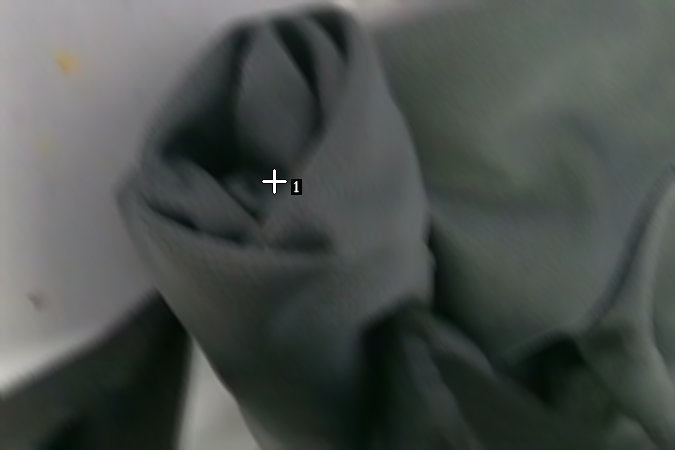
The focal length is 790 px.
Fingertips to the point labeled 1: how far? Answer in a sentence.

The distance from the fingertips to the point labeled 1 is 37 millimeters.

